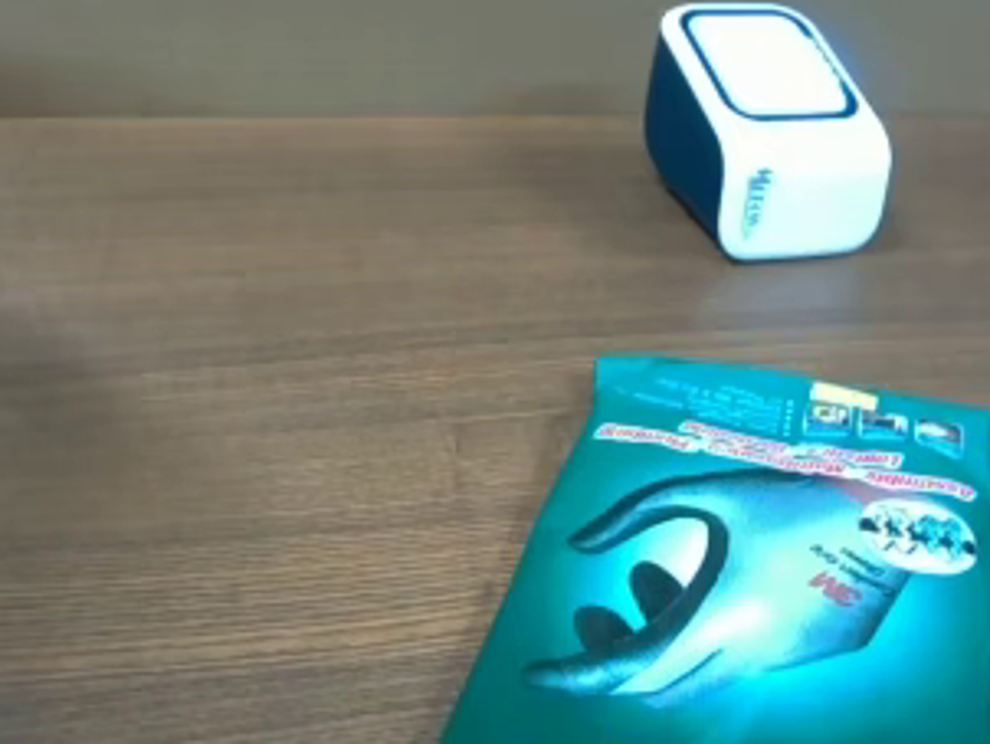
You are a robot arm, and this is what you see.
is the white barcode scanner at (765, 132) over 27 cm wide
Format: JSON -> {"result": false}
